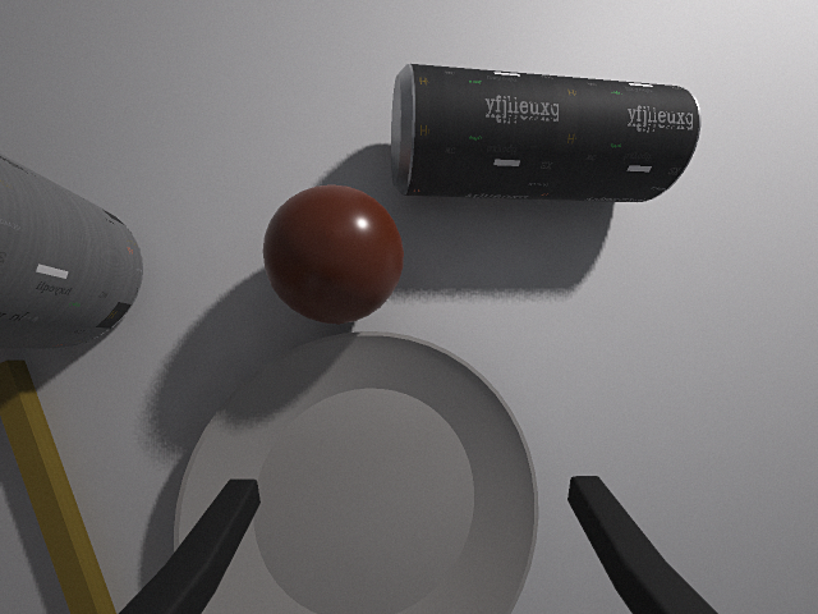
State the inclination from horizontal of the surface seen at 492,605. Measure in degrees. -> 27 degrees
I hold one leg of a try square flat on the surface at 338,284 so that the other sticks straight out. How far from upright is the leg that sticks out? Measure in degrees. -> 36 degrees
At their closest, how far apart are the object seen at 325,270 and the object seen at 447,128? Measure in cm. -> 1.6 centimeters
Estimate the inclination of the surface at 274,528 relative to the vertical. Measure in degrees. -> 90 degrees
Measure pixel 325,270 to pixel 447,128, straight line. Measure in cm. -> 7.4 centimeters
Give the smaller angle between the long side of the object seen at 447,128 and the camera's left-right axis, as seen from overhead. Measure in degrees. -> 2 degrees
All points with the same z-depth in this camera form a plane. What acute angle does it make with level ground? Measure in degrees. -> 10 degrees
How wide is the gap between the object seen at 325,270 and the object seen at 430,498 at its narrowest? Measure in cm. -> 0.6 centimeters
